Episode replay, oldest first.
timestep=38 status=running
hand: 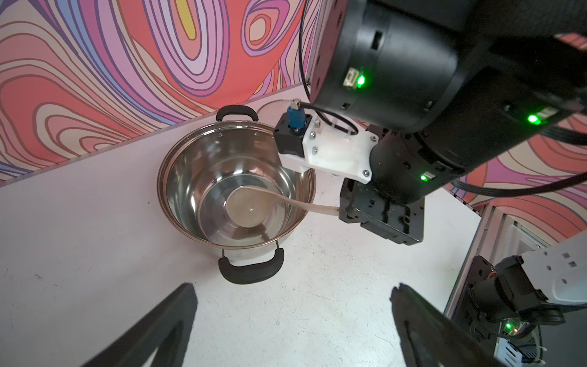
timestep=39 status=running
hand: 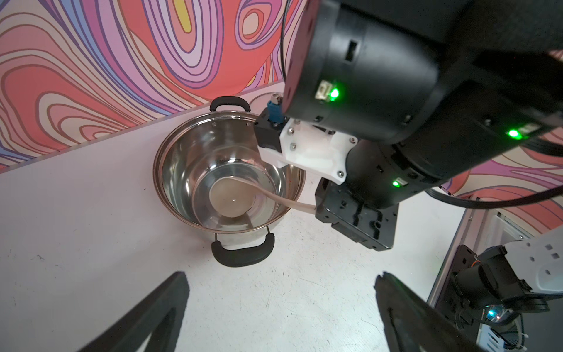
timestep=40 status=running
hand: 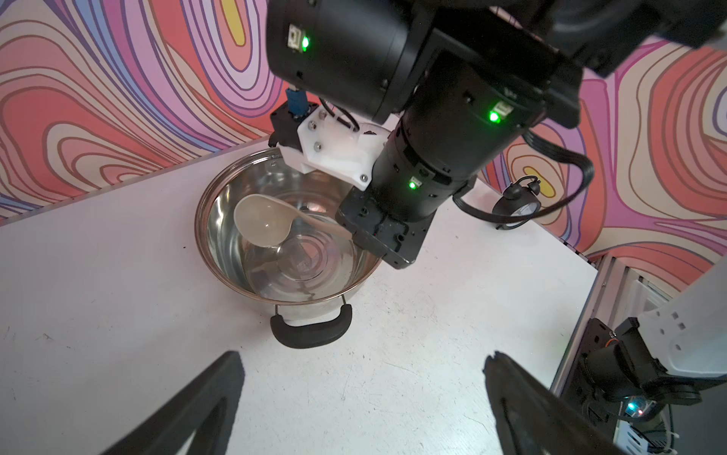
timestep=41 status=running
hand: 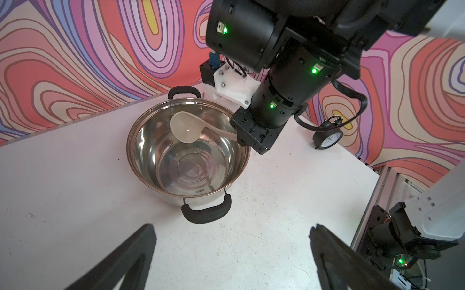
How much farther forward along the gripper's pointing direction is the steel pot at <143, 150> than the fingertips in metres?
about 0.248 m
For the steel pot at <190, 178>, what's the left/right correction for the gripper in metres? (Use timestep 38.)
0.193 m left
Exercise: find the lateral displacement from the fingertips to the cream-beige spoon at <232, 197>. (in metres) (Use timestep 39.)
0.112 m left
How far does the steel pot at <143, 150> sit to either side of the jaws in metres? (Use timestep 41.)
0.197 m left
